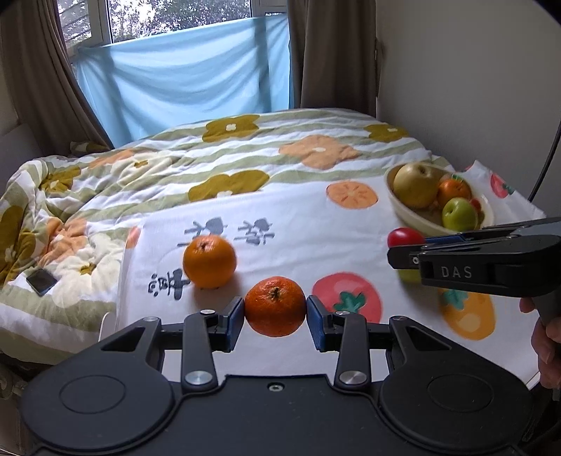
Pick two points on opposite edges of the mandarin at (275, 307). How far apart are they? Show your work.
True span ~ 3.6 cm
Edge pixels: (274, 276), (276, 337)
Span in the image = sqrt((276 - 274)**2 + (337 - 276)**2) = 61 px
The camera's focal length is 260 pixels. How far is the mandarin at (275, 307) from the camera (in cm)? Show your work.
Distance = focal length * true span / span in the image = 260 * 3.6 / 61 = 15.3 cm
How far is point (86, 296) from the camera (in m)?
0.500
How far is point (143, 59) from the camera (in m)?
1.107
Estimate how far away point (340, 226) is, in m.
0.357
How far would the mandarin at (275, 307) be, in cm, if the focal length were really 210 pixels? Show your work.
Distance = focal length * true span / span in the image = 210 * 3.6 / 61 = 12.4 cm
